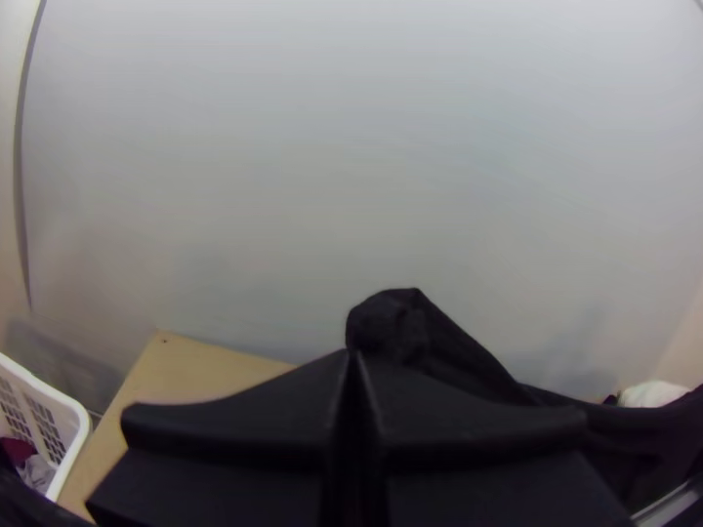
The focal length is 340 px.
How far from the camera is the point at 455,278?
0.566m

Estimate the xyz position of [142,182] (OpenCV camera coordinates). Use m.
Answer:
(-0.338, -0.132, 0.459)

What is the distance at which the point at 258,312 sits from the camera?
22.12 inches

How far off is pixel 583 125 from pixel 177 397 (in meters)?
0.813

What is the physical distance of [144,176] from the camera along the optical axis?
1.492 feet

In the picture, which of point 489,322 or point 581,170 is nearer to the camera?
point 581,170

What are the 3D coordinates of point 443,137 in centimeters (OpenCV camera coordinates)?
(13.8, -19.0, 46.9)

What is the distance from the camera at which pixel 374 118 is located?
1.489 feet

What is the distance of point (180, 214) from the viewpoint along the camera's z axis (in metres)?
0.486

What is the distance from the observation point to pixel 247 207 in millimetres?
493

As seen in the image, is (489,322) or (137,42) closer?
(137,42)

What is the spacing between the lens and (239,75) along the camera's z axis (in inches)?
16.16

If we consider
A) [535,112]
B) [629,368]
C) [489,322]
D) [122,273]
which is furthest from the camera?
[629,368]

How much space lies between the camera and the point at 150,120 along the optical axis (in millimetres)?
421

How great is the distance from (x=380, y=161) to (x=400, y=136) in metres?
0.049

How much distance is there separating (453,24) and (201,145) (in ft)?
1.376

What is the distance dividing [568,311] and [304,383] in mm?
741
